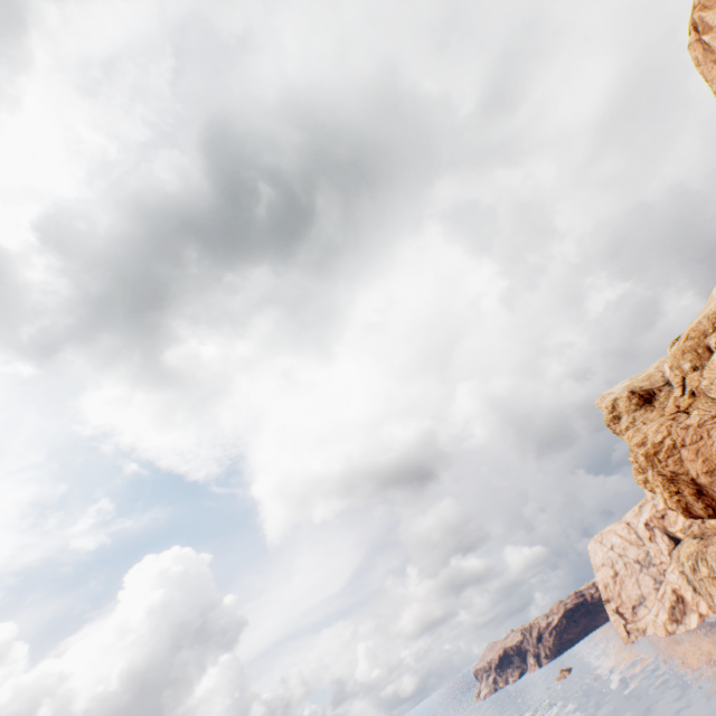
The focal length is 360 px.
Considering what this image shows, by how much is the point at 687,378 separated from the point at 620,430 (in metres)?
13.9

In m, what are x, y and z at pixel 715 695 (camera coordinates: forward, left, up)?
(62.41, -62.31, -58.80)

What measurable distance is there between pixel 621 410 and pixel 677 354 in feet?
43.8

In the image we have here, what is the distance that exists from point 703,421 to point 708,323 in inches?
582

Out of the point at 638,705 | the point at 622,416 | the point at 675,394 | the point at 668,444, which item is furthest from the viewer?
the point at 638,705

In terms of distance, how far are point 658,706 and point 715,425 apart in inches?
2703

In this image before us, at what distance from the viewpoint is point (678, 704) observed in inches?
2650

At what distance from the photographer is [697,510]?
1901 inches

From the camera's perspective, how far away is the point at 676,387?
178 ft

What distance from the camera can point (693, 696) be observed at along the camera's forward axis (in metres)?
66.5

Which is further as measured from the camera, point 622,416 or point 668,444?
point 622,416

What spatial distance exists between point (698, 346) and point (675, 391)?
7.30 meters

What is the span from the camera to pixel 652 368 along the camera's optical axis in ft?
212

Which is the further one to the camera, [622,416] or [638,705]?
[638,705]

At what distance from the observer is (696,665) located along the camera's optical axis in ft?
249

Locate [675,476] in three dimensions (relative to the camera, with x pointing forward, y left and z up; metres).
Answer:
(48.34, -42.83, -15.94)

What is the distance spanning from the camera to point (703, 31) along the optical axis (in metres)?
11.6

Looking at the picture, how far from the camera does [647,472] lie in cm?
5478

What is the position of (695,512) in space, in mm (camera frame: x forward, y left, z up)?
(48656, -45843, -21059)

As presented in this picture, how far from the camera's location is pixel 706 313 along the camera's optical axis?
50.6 metres

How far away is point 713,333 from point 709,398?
9521mm

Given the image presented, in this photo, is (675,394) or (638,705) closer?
(675,394)

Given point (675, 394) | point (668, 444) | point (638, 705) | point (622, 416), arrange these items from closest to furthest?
point (668, 444), point (675, 394), point (622, 416), point (638, 705)
